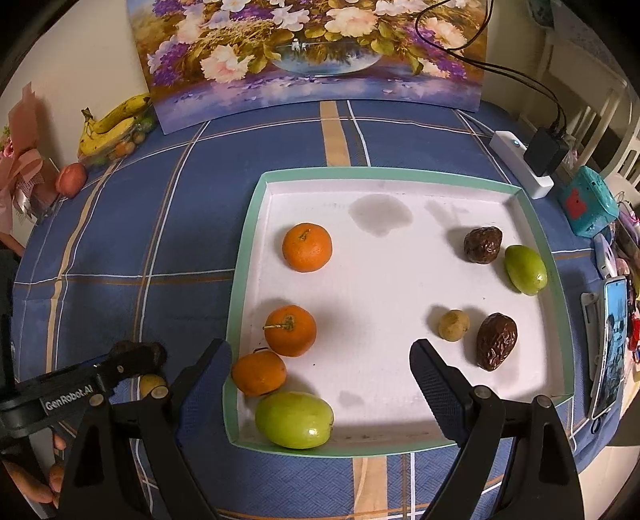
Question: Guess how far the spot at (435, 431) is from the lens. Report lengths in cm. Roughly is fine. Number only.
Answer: 14

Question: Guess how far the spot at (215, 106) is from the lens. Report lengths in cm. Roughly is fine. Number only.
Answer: 31

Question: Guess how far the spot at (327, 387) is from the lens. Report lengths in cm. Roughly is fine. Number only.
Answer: 16

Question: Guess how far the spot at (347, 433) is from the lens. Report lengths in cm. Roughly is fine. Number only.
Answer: 15

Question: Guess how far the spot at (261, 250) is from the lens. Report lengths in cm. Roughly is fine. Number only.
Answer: 21

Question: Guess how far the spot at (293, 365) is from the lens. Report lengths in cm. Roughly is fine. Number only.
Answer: 17

